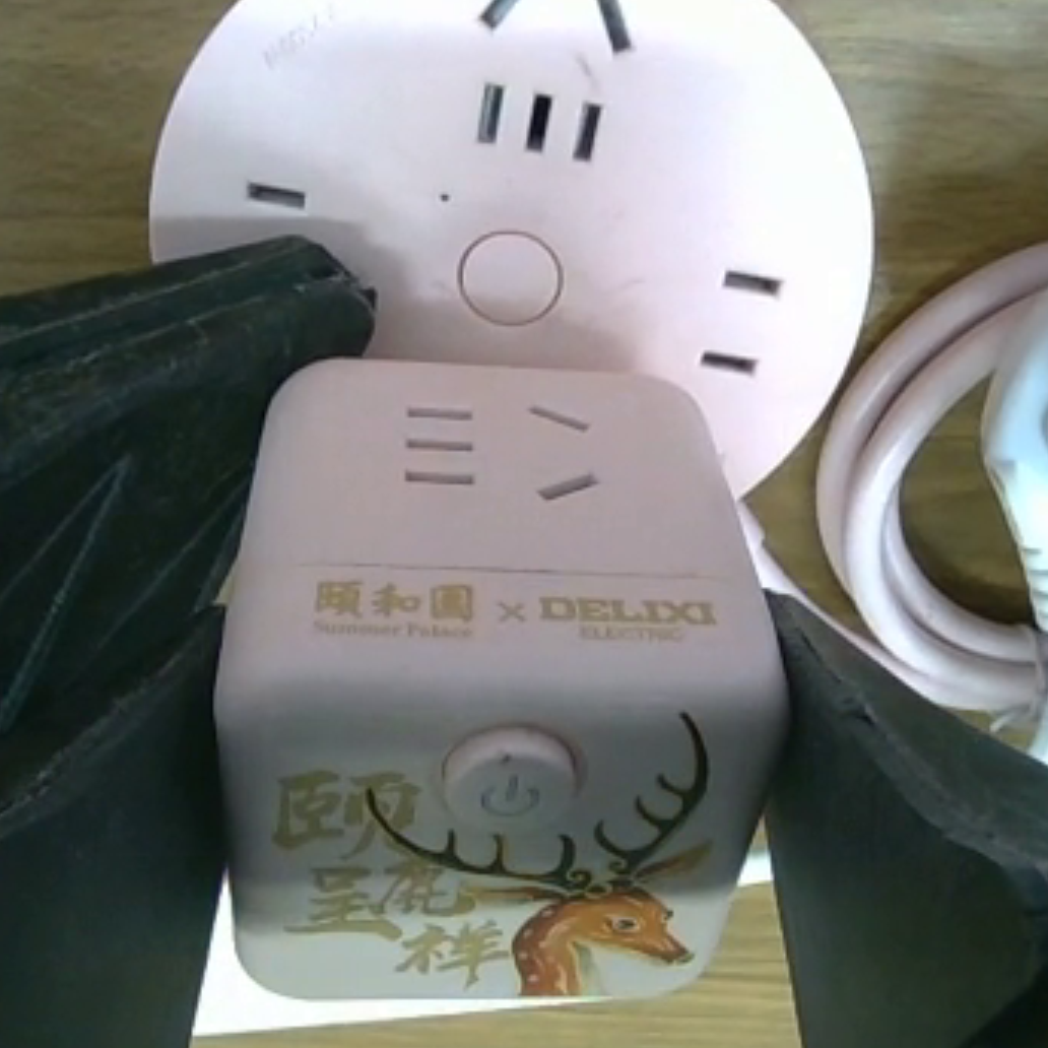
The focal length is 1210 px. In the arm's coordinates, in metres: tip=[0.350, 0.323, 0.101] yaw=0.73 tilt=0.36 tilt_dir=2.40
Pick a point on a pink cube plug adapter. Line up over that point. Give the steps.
Pink cube plug adapter: at (507, 711)
Where the gripper would land: (503, 630)
Offset right in the image ≈ 0.003 m
Offset up in the image ≈ 0.015 m (as if seen from straight overhead; perspective puts the point's pixel below the landing spot)
Image right, in the arm's axes = (cos(yaw), sin(yaw)) = (cos(0.73), sin(0.73)) = (0.745, 0.667)
Image up, in the arm's axes = (-sin(yaw), cos(yaw)) = (-0.667, 0.745)
Move = offset right * image right + offset up * image up = 0.003 * (0.745, 0.667) + 0.015 * (-0.667, 0.745) = (-0.008, 0.013) m
Target = tip + move = (0.350, 0.323) + (-0.008, 0.013) = (0.342, 0.336) m
Distance to move = sqrt((-0.008)^2 + 0.013^2) = 0.015 m
Lined up before moving (within 0.02 m)? 0.015 < 0.02, so yes
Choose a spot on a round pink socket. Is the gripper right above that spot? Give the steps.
Round pink socket: at (510, 132)
Where the gripper would land: (503, 630)
Offset right in the image ≈ 0.000 m
Offset up in the image ≈ 0.051 m
Image right, in the arm's axes = (cos(yaw), sin(yaw)) = (cos(0.73), sin(0.73)) = (0.745, 0.667)
Image up, in the arm's axes = (-sin(yaw), cos(yaw)) = (-0.667, 0.745)
Move = offset right * image right + offset up * image up = 0.000 * (0.745, 0.667) + 0.051 * (-0.667, 0.745) = (-0.034, 0.038) m
Target = tip + move = (0.350, 0.323) + (-0.034, 0.038) = (0.316, 0.361) m
Distance to move = sqrt((-0.034)^2 + 0.038^2) = 0.051 m
Lined up (within 0.02 m)? 0.051 >= 0.02, so no
